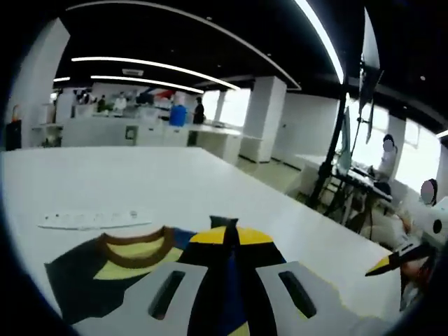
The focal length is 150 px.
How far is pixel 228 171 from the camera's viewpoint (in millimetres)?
644

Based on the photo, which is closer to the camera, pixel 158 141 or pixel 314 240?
pixel 314 240

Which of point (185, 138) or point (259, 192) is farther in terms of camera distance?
point (185, 138)

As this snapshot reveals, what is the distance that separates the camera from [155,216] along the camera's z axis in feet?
0.887

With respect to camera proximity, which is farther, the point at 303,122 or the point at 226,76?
the point at 226,76

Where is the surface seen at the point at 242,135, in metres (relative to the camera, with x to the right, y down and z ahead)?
(0.271, -0.641, 3.193)

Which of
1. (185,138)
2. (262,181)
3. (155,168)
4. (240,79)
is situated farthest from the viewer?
(240,79)

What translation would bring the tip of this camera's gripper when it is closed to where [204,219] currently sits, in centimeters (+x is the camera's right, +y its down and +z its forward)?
(-5.2, 6.7, 18.0)

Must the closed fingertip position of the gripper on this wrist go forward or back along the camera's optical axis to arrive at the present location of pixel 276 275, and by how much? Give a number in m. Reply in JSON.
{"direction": "back", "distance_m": 0.076}

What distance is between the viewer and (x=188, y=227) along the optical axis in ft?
0.870

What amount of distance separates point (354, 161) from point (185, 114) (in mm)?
4101

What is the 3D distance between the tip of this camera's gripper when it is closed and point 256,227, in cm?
21.8

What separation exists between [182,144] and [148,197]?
2022mm

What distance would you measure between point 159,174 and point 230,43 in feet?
11.145

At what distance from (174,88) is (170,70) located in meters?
1.094

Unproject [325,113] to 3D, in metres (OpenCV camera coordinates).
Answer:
(2.885, -1.553, 3.659)

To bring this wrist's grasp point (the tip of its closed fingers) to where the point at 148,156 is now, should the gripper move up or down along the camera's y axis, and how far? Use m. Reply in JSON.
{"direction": "up", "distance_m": 0.088}

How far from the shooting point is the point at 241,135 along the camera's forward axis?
3.155 meters

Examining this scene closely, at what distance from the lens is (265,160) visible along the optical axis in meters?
4.449

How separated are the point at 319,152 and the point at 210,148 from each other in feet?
10.392

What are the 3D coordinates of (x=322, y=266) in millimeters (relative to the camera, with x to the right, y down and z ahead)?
(182, 201, 199)

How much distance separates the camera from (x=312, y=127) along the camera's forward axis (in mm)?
3980

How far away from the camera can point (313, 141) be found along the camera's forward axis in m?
3.993

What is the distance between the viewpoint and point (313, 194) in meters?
0.606

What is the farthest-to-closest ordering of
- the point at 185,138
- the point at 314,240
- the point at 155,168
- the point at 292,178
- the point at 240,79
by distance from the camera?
the point at 240,79
the point at 292,178
the point at 185,138
the point at 155,168
the point at 314,240

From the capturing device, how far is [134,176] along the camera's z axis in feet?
1.320

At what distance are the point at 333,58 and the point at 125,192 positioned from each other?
301.3 centimetres
